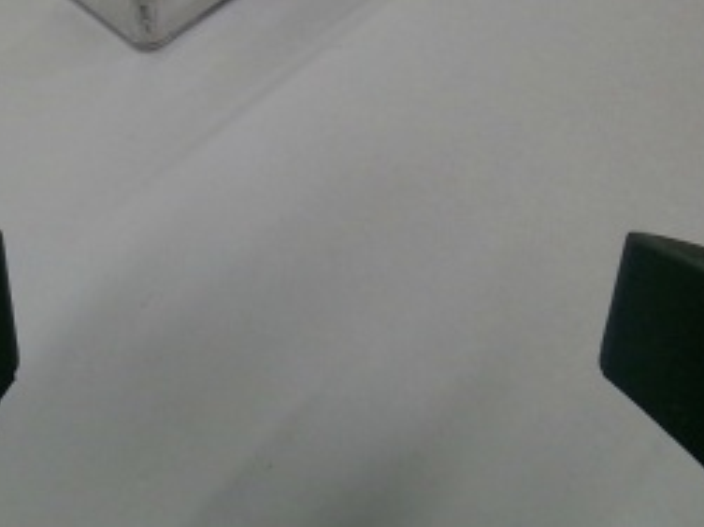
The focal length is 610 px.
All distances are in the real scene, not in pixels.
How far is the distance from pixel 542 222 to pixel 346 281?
0.058 metres

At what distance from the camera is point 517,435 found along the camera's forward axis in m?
0.150

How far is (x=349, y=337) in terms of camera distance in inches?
6.26

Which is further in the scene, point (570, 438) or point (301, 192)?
point (301, 192)

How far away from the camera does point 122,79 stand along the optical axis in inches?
7.80

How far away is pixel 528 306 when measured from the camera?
16.6cm

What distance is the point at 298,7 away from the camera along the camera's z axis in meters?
0.218

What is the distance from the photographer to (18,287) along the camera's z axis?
15.9cm

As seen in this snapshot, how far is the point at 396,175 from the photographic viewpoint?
0.184 metres

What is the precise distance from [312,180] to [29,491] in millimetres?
111

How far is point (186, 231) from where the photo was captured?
17.1 cm

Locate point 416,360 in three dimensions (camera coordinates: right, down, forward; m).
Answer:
(0.015, 0.024, 0.157)

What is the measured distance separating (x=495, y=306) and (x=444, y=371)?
0.075 ft

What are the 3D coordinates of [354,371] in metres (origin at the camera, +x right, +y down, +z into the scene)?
(0.000, 0.027, 0.155)

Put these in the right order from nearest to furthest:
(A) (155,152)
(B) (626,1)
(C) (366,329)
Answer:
(C) (366,329) < (A) (155,152) < (B) (626,1)

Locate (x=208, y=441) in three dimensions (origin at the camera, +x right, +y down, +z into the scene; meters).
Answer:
(-0.035, 0.043, 0.144)

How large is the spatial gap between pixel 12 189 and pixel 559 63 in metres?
0.181

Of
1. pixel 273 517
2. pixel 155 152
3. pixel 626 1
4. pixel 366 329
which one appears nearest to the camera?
pixel 273 517

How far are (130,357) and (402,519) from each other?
0.076 m

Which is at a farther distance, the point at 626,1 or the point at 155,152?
the point at 626,1

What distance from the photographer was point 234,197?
177 mm

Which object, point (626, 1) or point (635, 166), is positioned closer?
point (635, 166)

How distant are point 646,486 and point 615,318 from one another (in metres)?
0.069
